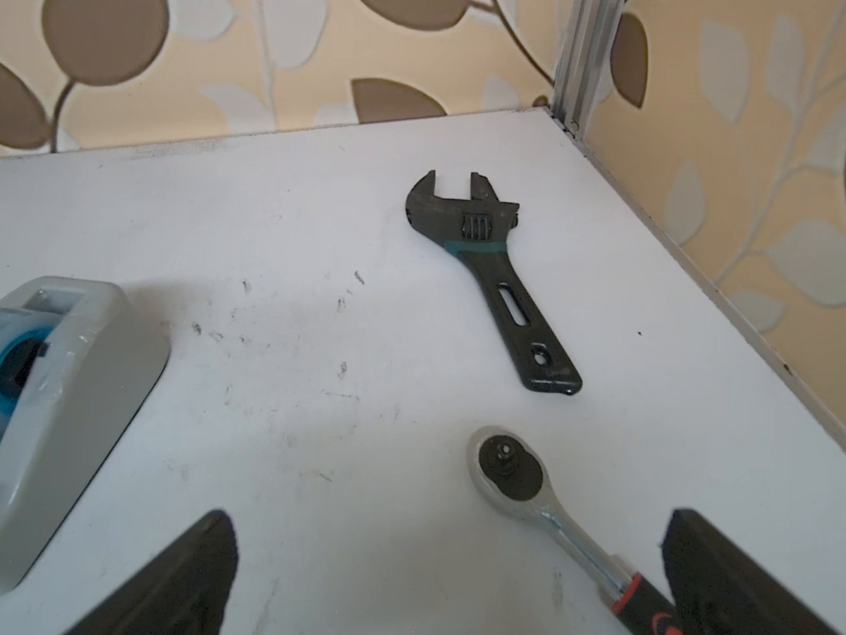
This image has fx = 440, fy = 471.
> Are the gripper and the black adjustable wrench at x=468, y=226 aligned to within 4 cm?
yes
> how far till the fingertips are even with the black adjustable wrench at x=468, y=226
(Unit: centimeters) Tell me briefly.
About 23.0 cm.
